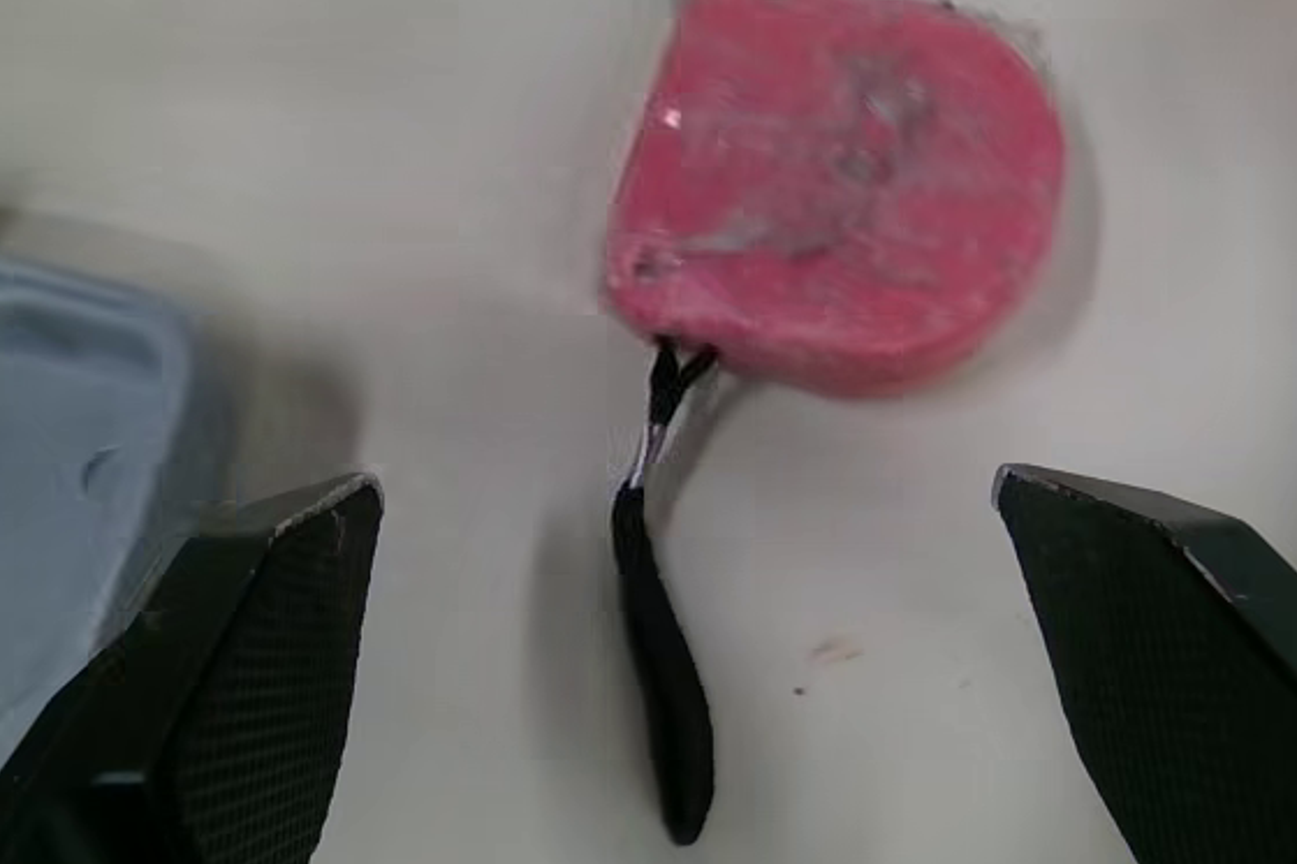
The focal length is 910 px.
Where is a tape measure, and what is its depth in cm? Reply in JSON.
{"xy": [841, 174], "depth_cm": 13.0}
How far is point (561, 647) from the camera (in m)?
0.124
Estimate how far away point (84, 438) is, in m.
0.133
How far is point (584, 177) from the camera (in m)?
0.148
